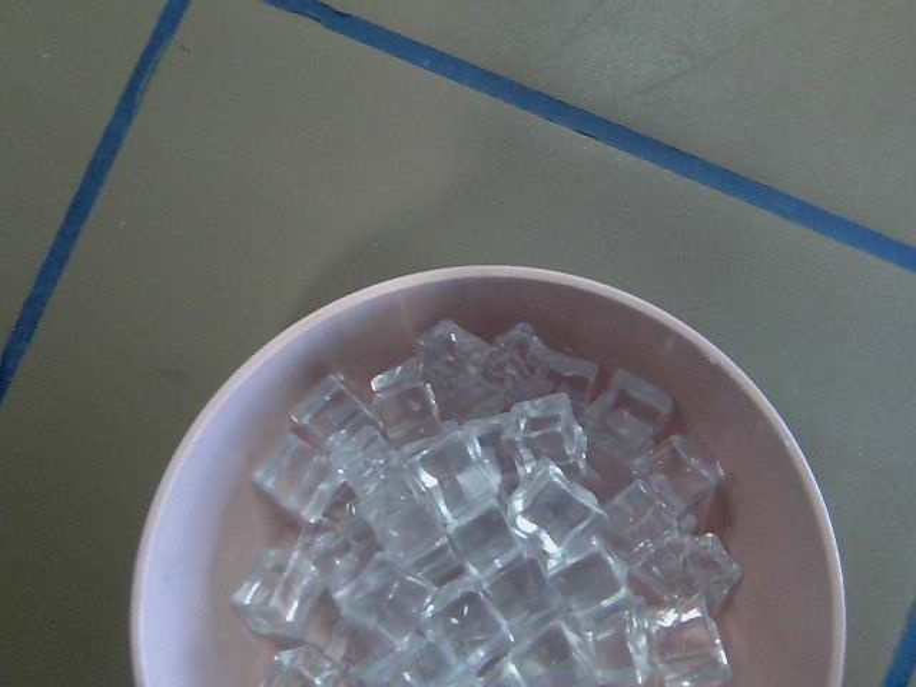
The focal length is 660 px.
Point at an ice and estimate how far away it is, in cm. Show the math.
Location: (684, 644)
Edge pixels: (650, 655), (719, 637)
Span in pixels = √((719 − 650)² + (655 − 637)²) = 71 px
True span ≈ 2.4 cm
Depth = focal length × true span / span in pixels = 660 × 2.4 / 71 = 22.3 cm
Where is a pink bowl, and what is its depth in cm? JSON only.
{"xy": [211, 523], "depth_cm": 22.0}
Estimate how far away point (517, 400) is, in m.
0.240
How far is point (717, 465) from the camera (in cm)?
22.9
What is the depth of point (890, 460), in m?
0.284
